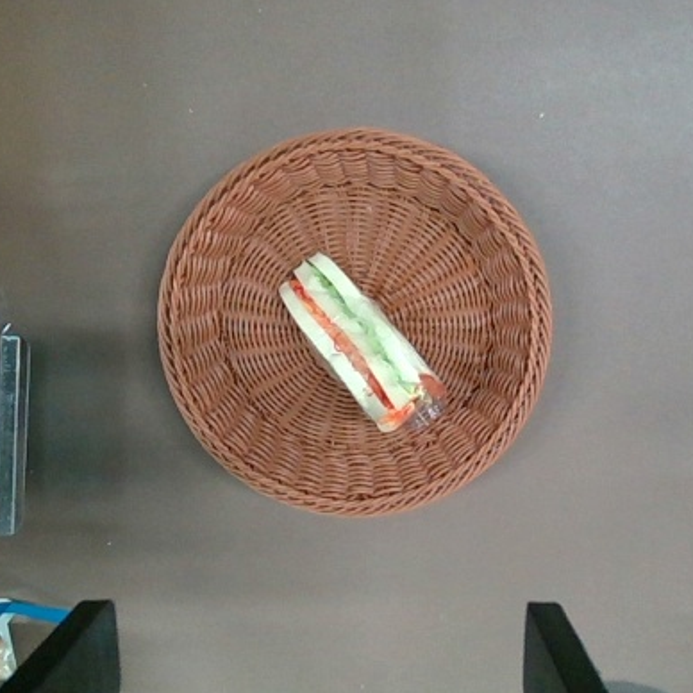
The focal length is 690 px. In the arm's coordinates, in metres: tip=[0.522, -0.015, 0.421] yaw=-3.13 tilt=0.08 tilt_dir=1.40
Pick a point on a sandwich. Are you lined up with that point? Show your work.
Sandwich: pixel (361, 343)
Going straight down, the gripper lands at: (364, 352)
Offset right in the picture ≈ -0.002 m
Offset up in the picture ≈ 0.004 m
Picture right, in the arm's axes = (cos(yaw), sin(yaw)) = (cos(-3.13), sin(-3.13)) = (-1.000, -0.012)
Picture up, in the arm's axes = (-sin(yaw), cos(yaw)) = (0.012, -1.000)
Move = offset right · picture right + offset up · picture up = -0.002 · (-1.000, -0.012) + 0.004 · (0.012, -1.000) = (0.002, -0.004) m
Target = tip + move = (0.522, -0.015) + (0.002, -0.004) = (0.524, -0.019) m
Length of the move = √(0.002² + (-0.004)²) = 0.004 m
Lined up (within 0.02 m)? 0.004 < 0.02, so yes
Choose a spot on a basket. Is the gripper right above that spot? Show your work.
Basket: pixel (233, 224)
Going straight down, the gripper lands at: (364, 352)
Offset right in the picture ≈ -0.099 m
Offset up in the picture ≈ 0.086 m
Picture right, in the arm's axes = (cos(yaw), sin(yaw)) = (cos(-3.13), sin(-3.13)) = (-1.000, -0.012)
Picture up, in the arm's axes = (-sin(yaw), cos(yaw)) = (0.012, -1.000)
Move = offset right · picture right + offset up · picture up = -0.099 · (-1.000, -0.012) + 0.086 · (0.012, -1.000) = (0.100, -0.085) m
Target = tip + move = (0.522, -0.015) + (0.100, -0.085) = (0.622, -0.100) m
Length of the move = √(0.100² + (-0.085)²) = 0.131 m
Lined up (within 0.02 m)? 0.131 ≥ 0.02, so no
